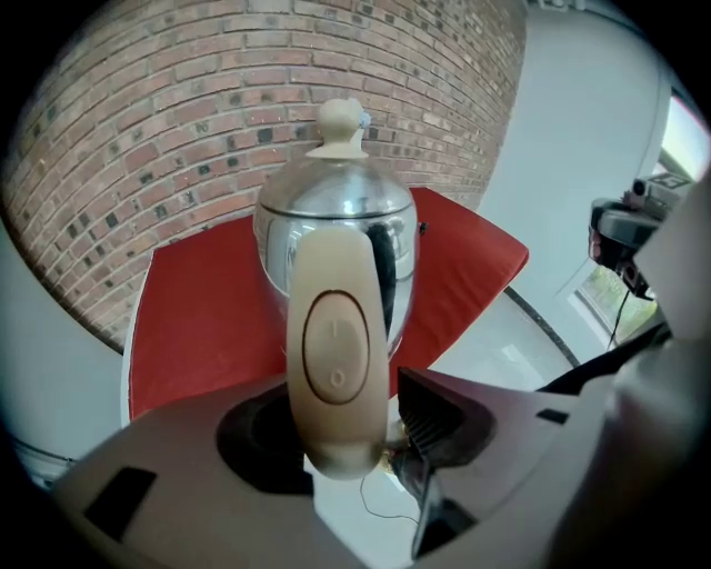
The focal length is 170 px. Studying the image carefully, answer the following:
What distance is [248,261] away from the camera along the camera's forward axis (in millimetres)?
329

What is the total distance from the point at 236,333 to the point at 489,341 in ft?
4.699

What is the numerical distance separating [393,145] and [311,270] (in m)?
0.778

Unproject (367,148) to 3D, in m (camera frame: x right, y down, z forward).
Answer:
(0.040, -0.517, 0.527)

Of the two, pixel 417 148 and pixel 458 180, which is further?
pixel 458 180

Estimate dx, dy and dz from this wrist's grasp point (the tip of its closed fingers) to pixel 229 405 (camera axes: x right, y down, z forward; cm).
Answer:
(-5.8, -0.6, -6.1)

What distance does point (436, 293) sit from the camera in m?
0.305

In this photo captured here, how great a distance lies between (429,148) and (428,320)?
85.9 centimetres

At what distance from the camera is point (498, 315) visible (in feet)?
3.770

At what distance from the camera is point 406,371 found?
0.296 ft

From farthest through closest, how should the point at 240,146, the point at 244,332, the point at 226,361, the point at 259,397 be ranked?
the point at 240,146 > the point at 244,332 > the point at 226,361 > the point at 259,397

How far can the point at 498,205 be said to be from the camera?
115.5cm

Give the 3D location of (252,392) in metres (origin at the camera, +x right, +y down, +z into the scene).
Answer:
(-0.047, 0.049, 0.061)

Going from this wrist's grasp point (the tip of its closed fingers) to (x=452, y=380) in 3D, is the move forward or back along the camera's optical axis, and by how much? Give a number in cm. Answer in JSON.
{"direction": "back", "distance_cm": 4.4}

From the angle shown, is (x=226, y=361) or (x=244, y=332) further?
(x=244, y=332)

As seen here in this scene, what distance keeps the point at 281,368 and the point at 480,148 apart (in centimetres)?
154.1

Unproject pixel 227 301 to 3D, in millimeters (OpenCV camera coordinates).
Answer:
(-232, 29, 257)

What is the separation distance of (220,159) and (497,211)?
1892 mm

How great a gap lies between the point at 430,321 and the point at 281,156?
1.961ft

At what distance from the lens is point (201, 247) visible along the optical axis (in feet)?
1.169

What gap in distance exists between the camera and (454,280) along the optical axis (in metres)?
0.331

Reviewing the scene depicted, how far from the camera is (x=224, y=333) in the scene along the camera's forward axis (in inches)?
8.62

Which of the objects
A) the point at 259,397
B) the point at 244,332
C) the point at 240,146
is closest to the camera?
the point at 259,397

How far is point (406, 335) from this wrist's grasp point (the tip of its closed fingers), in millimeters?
156

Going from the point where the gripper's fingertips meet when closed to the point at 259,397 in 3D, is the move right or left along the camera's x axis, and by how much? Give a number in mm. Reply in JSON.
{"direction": "left", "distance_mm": 50}

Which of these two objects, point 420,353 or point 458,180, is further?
point 458,180

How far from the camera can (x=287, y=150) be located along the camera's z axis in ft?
1.346
